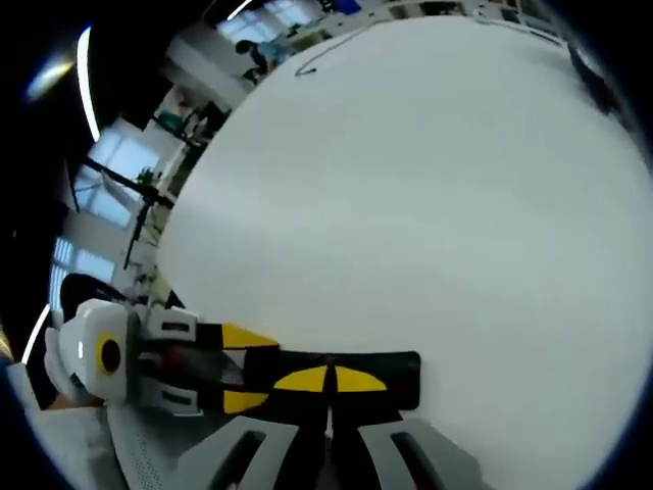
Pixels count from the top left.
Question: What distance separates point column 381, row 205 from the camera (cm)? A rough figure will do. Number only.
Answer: 17

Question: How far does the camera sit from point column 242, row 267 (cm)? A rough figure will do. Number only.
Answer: 24

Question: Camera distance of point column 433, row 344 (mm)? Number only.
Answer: 115

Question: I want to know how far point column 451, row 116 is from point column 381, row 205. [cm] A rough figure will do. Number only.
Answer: 13

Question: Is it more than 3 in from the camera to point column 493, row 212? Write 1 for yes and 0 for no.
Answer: 1

